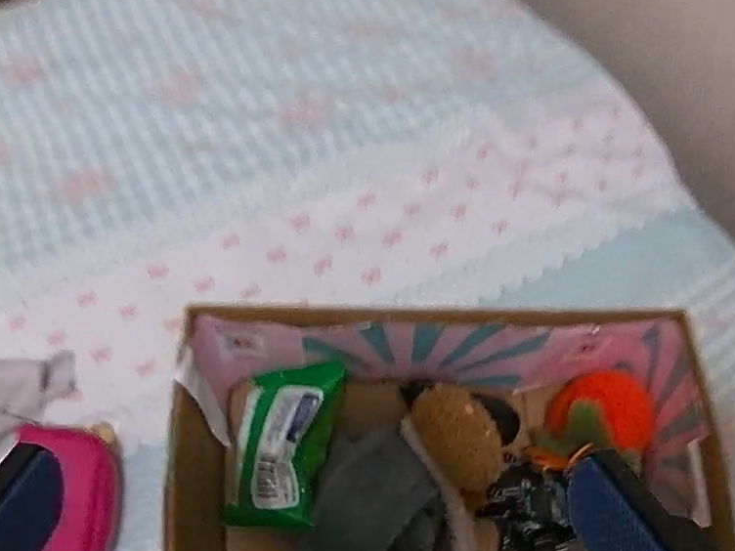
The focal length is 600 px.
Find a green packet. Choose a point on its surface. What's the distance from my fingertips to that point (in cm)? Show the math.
Where the fingertips would meet: pixel (314, 444), depth ≈ 13.1 cm
Green packet: pixel (287, 420), depth ≈ 35.5 cm
Ahead = object depth − fingertip depth = 35.5 − 13.1 = 22.4 cm
Right of the fingertips ≈ -1.6 cm
Down from the fingertips ≈ 4.5 cm
Straight-line distance = √(ahead² + right² + down²) = √(22.4² + (-1.6)² + 4.5²) = 22.9 cm
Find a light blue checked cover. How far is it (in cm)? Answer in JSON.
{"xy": [320, 111], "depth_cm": 53.7}
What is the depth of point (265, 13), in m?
0.590
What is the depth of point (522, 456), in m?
0.375
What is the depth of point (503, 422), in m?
0.379
